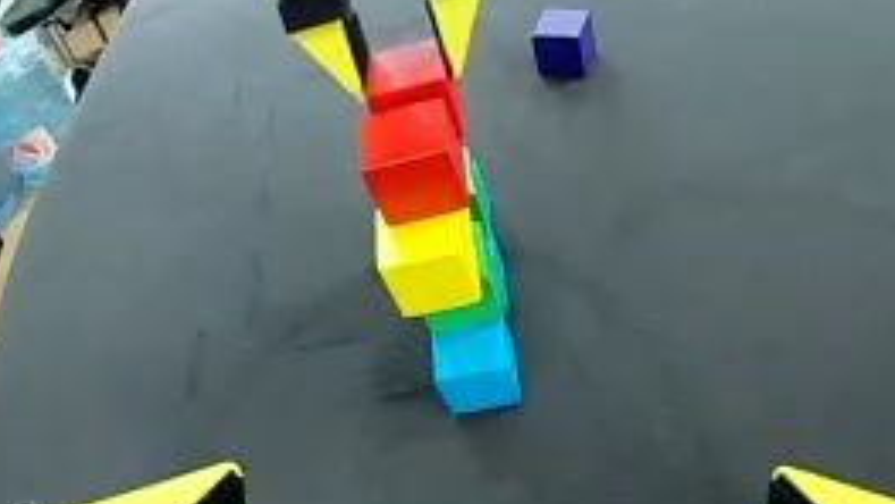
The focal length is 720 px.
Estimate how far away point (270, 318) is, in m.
0.355
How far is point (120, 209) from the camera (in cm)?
44.3
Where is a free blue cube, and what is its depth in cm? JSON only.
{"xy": [474, 355], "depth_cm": 28.0}
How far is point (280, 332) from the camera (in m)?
0.347
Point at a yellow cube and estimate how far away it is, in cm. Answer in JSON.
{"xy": [427, 260], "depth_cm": 24.4}
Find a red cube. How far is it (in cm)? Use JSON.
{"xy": [413, 141], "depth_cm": 24.1}
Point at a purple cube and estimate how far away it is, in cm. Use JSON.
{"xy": [563, 45], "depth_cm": 41.9}
